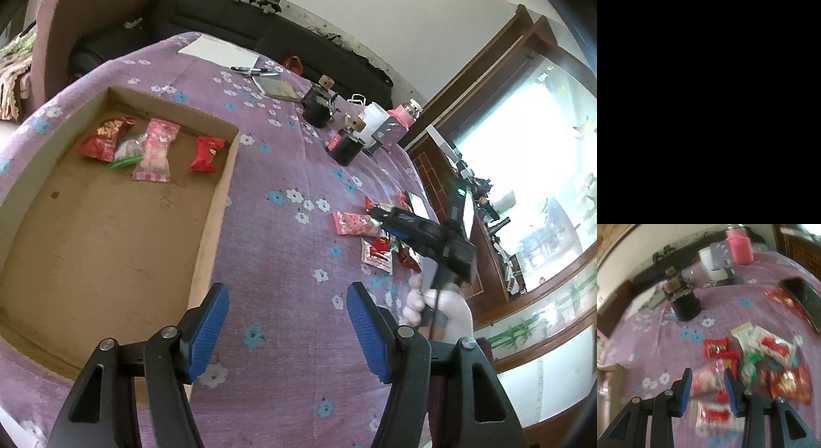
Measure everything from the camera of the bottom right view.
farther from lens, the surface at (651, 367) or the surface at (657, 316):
surface at (657, 316)
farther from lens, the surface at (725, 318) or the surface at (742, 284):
surface at (742, 284)
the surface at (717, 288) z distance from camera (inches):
10.4
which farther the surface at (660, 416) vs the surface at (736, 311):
surface at (736, 311)
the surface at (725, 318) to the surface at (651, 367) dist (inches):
7.0
